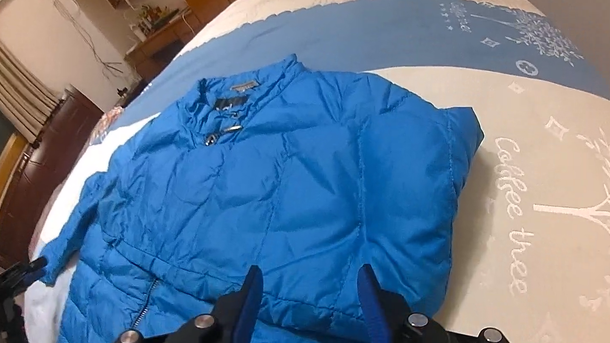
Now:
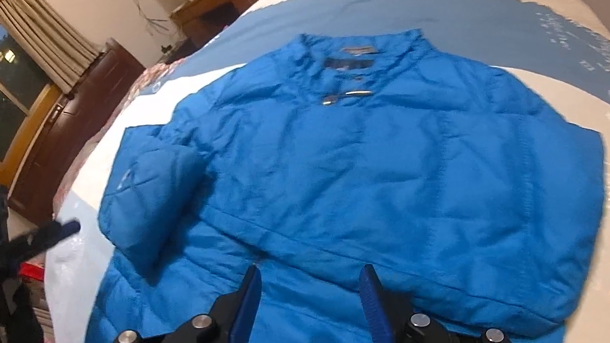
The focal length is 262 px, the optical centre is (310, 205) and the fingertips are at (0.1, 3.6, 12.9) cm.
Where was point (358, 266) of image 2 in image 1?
[203, 279]
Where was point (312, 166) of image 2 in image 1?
[184, 201]
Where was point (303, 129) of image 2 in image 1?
[183, 170]
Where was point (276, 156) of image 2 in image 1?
[164, 196]
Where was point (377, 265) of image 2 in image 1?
[214, 277]
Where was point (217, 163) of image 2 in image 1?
[130, 207]
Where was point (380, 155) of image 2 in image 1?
[232, 183]
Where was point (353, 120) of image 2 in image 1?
[218, 156]
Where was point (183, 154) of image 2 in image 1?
[104, 202]
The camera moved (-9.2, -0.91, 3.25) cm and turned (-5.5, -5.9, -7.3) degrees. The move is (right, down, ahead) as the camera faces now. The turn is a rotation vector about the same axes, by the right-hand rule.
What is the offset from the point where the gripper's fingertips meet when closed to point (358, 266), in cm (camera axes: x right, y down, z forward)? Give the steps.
Match in image 1: (203, 279)
Lens distortion: too large to triangulate
Depth ≈ 15.4 cm
Right of the camera = (x − centre x) × depth / focal length = (358 − 310) × 15.4 / 262 = 2.8 cm
Down from the camera = (y − centre y) × depth / focal length = (266 − 205) × 15.4 / 262 = 3.6 cm
Offset = (right, down, depth) − fingertips = (2.8, 3.6, 15.4) − (0.1, 3.6, 12.9) = (2.7, 0.0, 2.5) cm
Is that point where the fingertips would close? no
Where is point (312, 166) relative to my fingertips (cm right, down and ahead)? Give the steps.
Match in image 1: (184, 201)
Lens distortion: too large to triangulate
Depth ≈ 19.7 cm
Right of the camera = (x − centre x) × depth / focal length = (312 − 310) × 19.7 / 262 = 0.2 cm
Down from the camera = (y − centre y) × depth / focal length = (166 − 205) × 19.7 / 262 = -2.9 cm
Offset = (right, down, depth) − fingertips = (0.2, -2.9, 19.7) − (0.1, 3.6, 12.9) = (0.1, -6.5, 6.8) cm
Is that point where the fingertips would close? no
